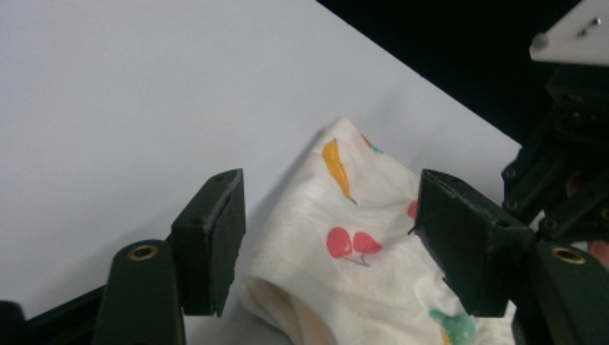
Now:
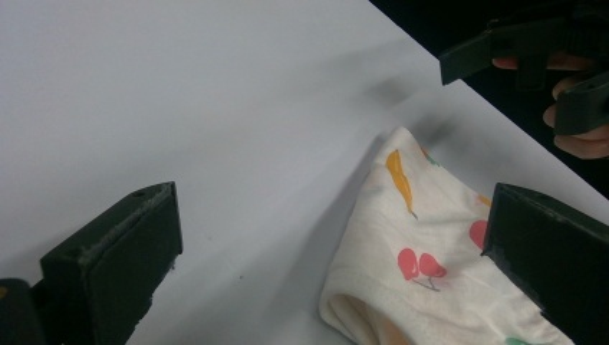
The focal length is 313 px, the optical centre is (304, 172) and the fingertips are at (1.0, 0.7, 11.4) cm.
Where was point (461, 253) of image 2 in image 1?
[398, 230]
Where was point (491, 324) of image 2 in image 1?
[418, 296]
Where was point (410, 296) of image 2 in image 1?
[331, 275]
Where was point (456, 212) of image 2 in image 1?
[398, 196]
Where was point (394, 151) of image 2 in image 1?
[331, 140]
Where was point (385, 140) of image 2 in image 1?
[325, 130]
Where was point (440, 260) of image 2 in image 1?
[376, 238]
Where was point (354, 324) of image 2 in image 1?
[276, 308]
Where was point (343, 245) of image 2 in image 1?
[264, 231]
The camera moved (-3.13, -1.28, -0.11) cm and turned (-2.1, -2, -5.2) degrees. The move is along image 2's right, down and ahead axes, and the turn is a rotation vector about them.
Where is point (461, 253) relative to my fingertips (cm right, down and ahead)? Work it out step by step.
Match in image 1: (398, 230)
Lens distortion: small
Corrected for the turn = (398, 230) rotated by (2.1, 2, 5.2) degrees = (404, 228)
Disparity in x = 404 - 461 = -57 px
Pixels from centre = 404 - 304 = 100 px
Depth = (focal length · move right - pixels from centre · move ahead) / disparity = (313 · (-3.13) - 100 · (-0.11)) / (-57) = (-979.69 - (-11)) / (-57) = -968.69 / (-57) = 17.0 cm
Right of the camera = (x - centre x) · depth / focal length = (461 - 304) · 17.0 / 313 = 8.5 cm
Down from the camera = (y - centre y) · depth / focal length = (253 - 172) · 17.0 / 313 = 4.4 cm
Offset = (right, down, depth) - fingertips = (8.5, 4.4, 17.0) - (1.0, 0.7, 11.4) = (7.5, 3.7, 5.6) cm
Would the fingertips close on that exact spot? no
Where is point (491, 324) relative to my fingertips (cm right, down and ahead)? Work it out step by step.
Match in image 1: (418, 296)
Lens distortion: small
Corrected for the turn = (418, 296) rotated by (2.1, 2, 5.2) degrees = (418, 295)
Disparity in x = 418 - 491 = -73 px
Pixels from centre = 418 - 304 = 114 px
Depth = (focal length · move right - pixels from centre · move ahead) / disparity = (313 · (-3.13) - 114 · (-0.11)) / (-73) = (-979.69 - (-12.54)) / (-73) = -967.15 / (-73) = 13.2 cm
Right of the camera ≈ 8.0 cm
Down from the camera ≈ 6.5 cm
Offset = (right, down, depth) - fingertips = (8.0, 6.5, 13.2) - (1.0, 0.7, 11.4) = (7.0, 5.8, 1.8) cm
Would the fingertips close on that exact spot? no
